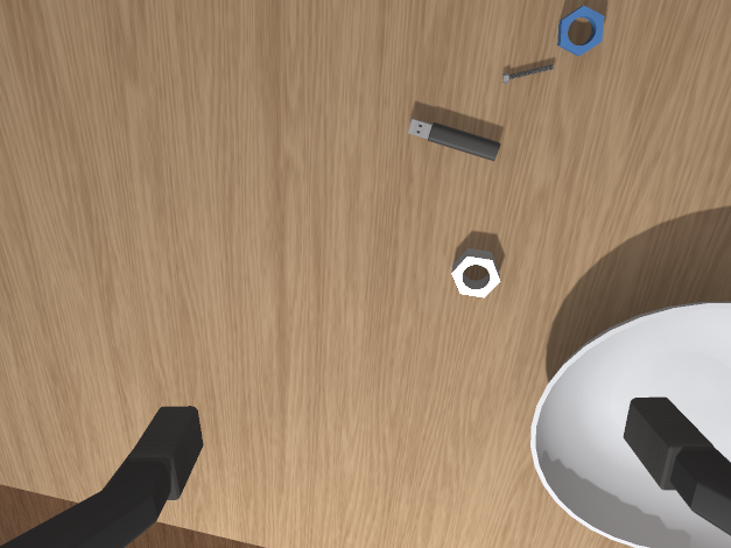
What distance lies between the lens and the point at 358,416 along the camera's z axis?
0.382 meters

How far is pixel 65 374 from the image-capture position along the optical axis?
429 mm

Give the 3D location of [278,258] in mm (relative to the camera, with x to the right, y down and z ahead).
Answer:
(-60, -11, 338)

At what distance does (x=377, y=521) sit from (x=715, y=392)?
27.9 centimetres

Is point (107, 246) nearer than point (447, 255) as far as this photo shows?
No

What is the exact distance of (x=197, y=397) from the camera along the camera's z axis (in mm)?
408

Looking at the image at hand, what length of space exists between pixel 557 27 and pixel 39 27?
304 mm

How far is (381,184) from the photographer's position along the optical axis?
0.302 meters

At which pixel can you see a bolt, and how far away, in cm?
(526, 72), 25.8 cm

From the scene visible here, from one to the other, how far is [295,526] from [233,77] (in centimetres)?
38.1

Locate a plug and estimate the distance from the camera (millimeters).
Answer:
[455,139], 272 millimeters

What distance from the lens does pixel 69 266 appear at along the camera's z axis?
1.240ft

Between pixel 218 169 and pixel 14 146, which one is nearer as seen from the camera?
pixel 218 169

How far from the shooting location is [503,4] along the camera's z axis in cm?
25.0

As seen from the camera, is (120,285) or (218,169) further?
(120,285)

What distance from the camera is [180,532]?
201.4 centimetres

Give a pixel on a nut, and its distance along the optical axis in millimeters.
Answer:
[476,285], 309 millimeters

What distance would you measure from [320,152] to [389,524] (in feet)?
1.044

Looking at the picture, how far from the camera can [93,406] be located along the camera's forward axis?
43.8 centimetres

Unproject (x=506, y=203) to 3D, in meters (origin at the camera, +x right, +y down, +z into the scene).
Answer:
(0.084, -0.042, 0.291)
